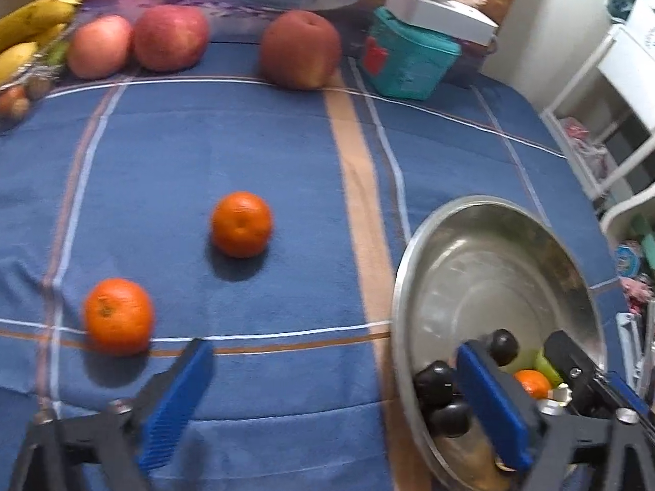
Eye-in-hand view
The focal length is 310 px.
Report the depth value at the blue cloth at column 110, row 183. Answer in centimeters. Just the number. 17
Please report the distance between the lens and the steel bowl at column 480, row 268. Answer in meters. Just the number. 0.23
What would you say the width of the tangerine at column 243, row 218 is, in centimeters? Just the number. 3
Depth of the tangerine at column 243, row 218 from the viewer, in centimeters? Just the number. 16
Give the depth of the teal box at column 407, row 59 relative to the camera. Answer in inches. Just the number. 10
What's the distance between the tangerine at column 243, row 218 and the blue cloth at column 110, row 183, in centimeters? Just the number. 11
